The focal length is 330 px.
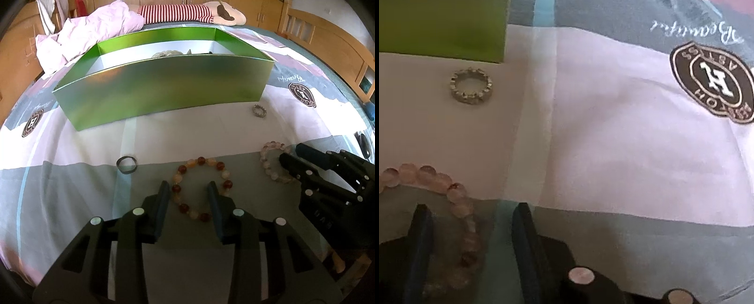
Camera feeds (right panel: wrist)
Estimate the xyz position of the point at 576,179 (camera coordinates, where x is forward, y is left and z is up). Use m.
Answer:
(0.145, -0.004, -0.012)

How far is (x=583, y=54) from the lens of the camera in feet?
0.66

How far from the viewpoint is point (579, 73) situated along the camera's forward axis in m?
0.19

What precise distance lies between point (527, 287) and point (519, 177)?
0.192ft

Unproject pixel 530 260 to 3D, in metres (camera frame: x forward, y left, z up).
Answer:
(0.089, 0.009, -0.030)

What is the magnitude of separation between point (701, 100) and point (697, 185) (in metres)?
0.07

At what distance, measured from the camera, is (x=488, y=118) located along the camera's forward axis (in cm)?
15.3

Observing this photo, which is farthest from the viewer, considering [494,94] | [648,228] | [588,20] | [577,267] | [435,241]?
[588,20]

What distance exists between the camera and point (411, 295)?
0.233 ft

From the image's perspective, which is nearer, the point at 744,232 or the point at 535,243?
the point at 535,243

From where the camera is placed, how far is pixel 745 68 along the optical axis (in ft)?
0.77

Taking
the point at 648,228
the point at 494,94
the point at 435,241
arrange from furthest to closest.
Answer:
1. the point at 494,94
2. the point at 648,228
3. the point at 435,241

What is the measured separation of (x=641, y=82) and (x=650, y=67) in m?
0.02

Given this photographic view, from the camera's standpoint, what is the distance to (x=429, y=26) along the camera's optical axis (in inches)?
5.95

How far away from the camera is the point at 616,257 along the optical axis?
0.422ft

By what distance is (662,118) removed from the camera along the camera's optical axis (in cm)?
18.5

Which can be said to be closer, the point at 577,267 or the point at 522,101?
the point at 577,267

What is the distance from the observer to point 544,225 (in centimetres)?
12.9

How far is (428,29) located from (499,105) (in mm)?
55

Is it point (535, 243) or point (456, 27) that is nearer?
point (535, 243)

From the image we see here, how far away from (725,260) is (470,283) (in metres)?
0.11

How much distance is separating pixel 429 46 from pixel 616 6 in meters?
0.16

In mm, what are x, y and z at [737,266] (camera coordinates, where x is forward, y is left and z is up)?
(139, -85, -54)
